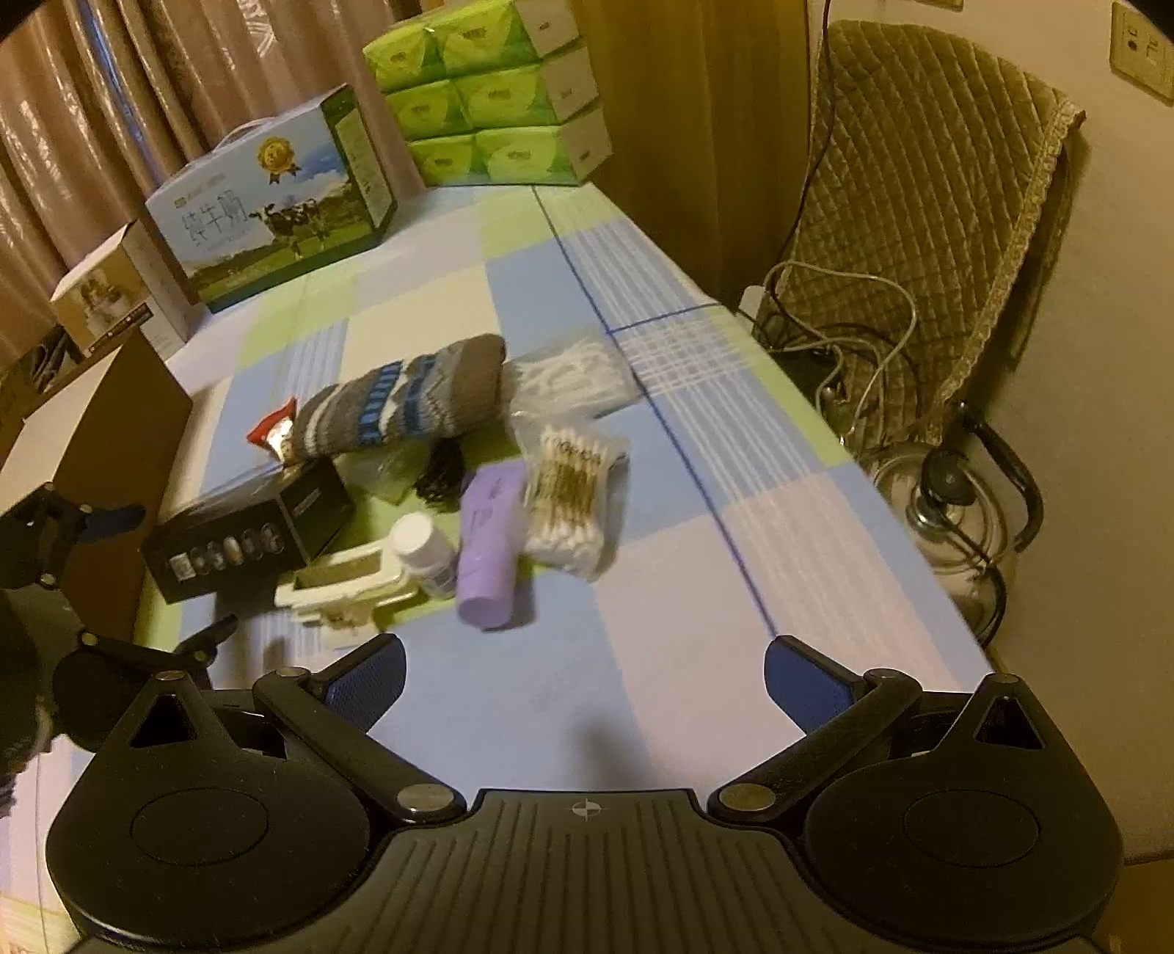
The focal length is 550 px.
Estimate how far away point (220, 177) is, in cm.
44.3
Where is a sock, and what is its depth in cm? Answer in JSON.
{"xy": [446, 392], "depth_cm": 31.1}
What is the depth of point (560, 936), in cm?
3.8
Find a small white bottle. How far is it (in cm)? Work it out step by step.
Location: (422, 544)
Edges: (408, 571), (448, 541)
Size in the image = √((448 - 408)² + (571 - 541)²) = 50 px
Physical size ≈ 2.5 cm
Distance from the camera = focal length × physical size / size in the image = 550 × 2.5 / 50 = 27.5 cm
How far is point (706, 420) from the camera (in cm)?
32.9
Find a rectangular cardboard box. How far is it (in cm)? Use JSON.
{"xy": [291, 197], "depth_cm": 49.1}
